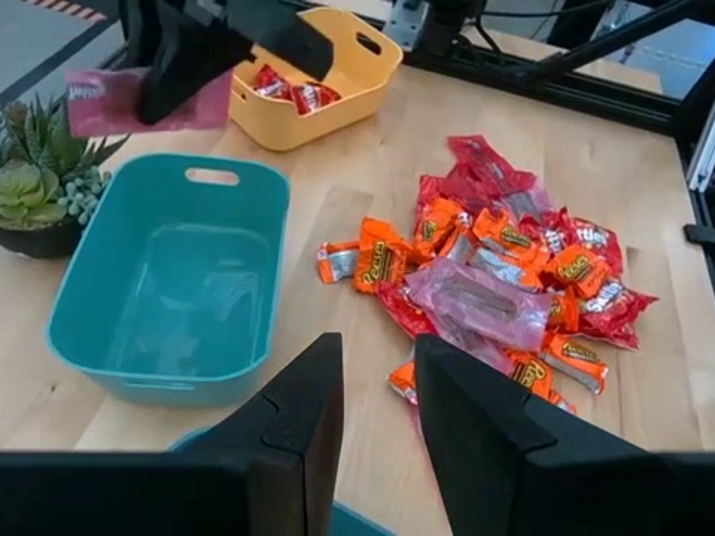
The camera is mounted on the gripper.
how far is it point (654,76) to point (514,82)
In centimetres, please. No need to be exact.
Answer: 28 centimeters
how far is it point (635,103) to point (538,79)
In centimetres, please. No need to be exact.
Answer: 15 centimeters
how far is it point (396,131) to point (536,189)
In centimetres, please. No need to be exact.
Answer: 18 centimeters
